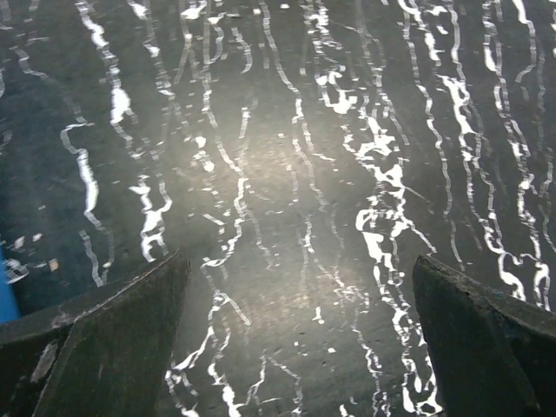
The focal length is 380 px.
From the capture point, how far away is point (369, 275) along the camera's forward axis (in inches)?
13.68

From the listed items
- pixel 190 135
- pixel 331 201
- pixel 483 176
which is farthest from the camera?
pixel 483 176

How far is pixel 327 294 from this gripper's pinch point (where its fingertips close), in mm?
201

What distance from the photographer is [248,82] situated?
330 mm

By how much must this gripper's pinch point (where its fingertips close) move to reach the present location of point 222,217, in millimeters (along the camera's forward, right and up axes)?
(172, -54, 12)

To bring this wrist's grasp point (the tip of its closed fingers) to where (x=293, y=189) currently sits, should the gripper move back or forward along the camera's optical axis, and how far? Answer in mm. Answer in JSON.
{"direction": "forward", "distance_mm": 186}

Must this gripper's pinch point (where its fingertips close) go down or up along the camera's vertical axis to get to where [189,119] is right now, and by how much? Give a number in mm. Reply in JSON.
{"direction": "up", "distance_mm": 94}

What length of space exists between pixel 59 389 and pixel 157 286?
4.8cm

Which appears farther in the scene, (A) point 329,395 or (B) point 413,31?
(B) point 413,31

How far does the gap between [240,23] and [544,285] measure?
1.355ft

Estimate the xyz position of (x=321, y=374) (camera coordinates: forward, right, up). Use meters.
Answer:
(0.335, 0.039, -0.150)

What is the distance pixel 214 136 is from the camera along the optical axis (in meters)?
0.322

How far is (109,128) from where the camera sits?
305 mm

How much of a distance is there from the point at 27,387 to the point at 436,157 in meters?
0.371

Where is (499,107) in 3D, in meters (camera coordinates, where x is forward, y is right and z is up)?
(0.384, 0.237, 0.108)

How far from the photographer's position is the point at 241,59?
0.329 m

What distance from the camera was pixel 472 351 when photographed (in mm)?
90

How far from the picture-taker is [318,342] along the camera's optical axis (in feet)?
1.099

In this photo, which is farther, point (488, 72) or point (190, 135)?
point (488, 72)

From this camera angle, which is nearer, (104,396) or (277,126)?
(104,396)

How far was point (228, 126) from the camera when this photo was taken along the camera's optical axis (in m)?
0.325

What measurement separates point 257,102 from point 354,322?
21.8 cm

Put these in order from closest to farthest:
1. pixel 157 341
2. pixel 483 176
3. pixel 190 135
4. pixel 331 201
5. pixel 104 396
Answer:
pixel 104 396 < pixel 157 341 < pixel 190 135 < pixel 331 201 < pixel 483 176

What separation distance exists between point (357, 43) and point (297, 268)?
0.718 feet

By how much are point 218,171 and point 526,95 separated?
0.345 m

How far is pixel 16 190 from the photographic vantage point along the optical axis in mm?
291

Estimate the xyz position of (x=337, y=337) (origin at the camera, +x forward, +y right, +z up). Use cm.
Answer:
(33.9, 5.5, -11.8)
